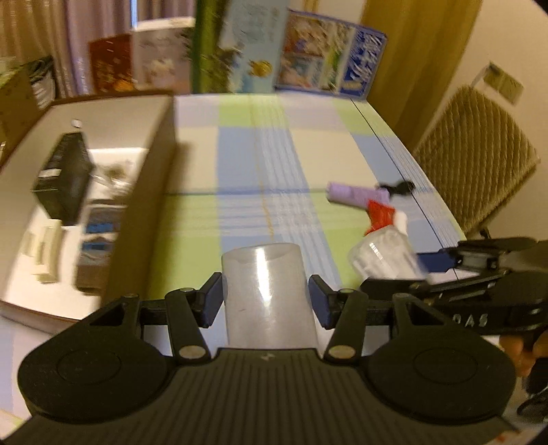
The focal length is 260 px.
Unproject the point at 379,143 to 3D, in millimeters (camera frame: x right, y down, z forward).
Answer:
(257, -166, 529)

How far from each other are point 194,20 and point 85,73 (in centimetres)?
123.0

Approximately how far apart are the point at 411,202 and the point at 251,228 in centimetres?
30.7

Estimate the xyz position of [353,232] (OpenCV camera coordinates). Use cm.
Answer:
(12.8, 2.5, 36.1)

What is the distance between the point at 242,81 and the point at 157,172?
0.376 metres

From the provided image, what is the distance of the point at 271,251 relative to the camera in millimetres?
142

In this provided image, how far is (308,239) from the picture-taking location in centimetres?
34.4

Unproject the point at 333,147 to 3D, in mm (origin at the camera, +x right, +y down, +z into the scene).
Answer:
(132, -138, 486)

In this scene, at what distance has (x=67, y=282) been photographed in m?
0.239

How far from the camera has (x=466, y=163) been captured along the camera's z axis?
0.689 meters

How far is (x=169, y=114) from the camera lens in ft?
1.026

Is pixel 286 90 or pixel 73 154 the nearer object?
pixel 73 154

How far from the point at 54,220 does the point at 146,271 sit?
0.541 feet

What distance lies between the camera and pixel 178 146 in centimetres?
42.3

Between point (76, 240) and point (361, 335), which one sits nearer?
point (361, 335)

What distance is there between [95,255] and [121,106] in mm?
240

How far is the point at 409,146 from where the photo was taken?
98.5 cm

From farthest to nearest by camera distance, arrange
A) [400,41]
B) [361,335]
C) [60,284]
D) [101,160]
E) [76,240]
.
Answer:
[400,41] → [101,160] → [76,240] → [60,284] → [361,335]

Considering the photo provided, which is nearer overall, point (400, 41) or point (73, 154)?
point (73, 154)

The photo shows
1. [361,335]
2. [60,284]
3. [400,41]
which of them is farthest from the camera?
[400,41]

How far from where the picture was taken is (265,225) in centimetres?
34.8

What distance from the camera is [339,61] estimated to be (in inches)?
21.95

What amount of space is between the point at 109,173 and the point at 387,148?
1.826 ft
